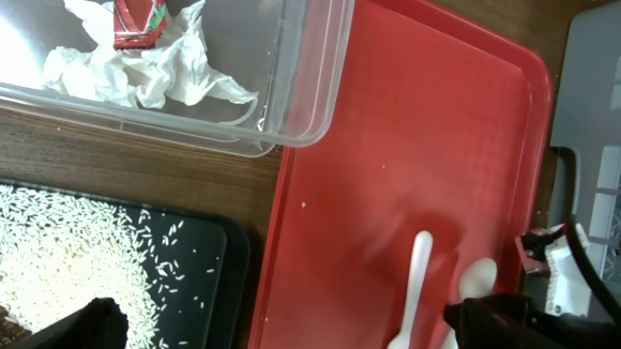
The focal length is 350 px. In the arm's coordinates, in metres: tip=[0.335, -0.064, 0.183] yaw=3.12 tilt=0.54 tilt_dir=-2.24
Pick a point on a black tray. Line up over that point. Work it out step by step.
Black tray: pixel (213, 236)
Spot straight below the gripper: (209, 228)
Offset right in the image: about 0.003 m
Offset up in the image: about -0.007 m
Image right, in the arm's axes = (cos(yaw), sin(yaw)) = (cos(3.12), sin(3.12)) = (-1.000, 0.022)
Image up, in the arm's axes = (-sin(yaw), cos(yaw)) = (-0.022, -1.000)
Move = offset right * image right + offset up * image up = 0.003 * (-1.000, 0.022) + (-0.007) * (-0.022, -1.000) = (-0.003, 0.007) m
Target = tip + move = (0.335, -0.064) + (-0.003, 0.007) = (0.332, -0.057) m
Distance to move = sqrt((-0.003)^2 + 0.007^2) = 0.008 m
Lined up to begin with (within 0.02 m)? 0.008 < 0.02, so yes
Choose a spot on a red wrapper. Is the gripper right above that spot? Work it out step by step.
Red wrapper: pixel (142, 36)
Spot straight below the gripper: (209, 228)
Offset right in the image: about -0.045 m
Offset up in the image: about 0.120 m
Image right, in the arm's axes = (cos(yaw), sin(yaw)) = (cos(3.12), sin(3.12)) = (-1.000, 0.022)
Image up, in the arm's axes = (-sin(yaw), cos(yaw)) = (-0.022, -1.000)
Move = offset right * image right + offset up * image up = -0.045 * (-1.000, 0.022) + 0.120 * (-0.022, -1.000) = (0.042, -0.121) m
Target = tip + move = (0.335, -0.064) + (0.042, -0.121) = (0.377, -0.185) m
Distance to move = sqrt(0.042^2 + (-0.121)^2) = 0.128 m
Lined up (within 0.02 m)? 0.128 >= 0.02, so no
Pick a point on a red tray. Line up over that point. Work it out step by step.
Red tray: pixel (423, 162)
Spot straight below the gripper: (209, 228)
Offset right in the image: about 0.209 m
Offset up in the image: about 0.058 m
Image right, in the arm's axes = (cos(yaw), sin(yaw)) = (cos(3.12), sin(3.12)) = (-1.000, 0.022)
Image up, in the arm's axes = (-sin(yaw), cos(yaw)) = (-0.022, -1.000)
Move = offset right * image right + offset up * image up = 0.209 * (-1.000, 0.022) + 0.058 * (-0.022, -1.000) = (-0.210, -0.053) m
Target = tip + move = (0.335, -0.064) + (-0.210, -0.053) = (0.125, -0.117) m
Distance to move = sqrt((-0.210)^2 + (-0.053)^2) = 0.217 m
Lined up to begin with (within 0.02 m)? 0.217 >= 0.02, so no
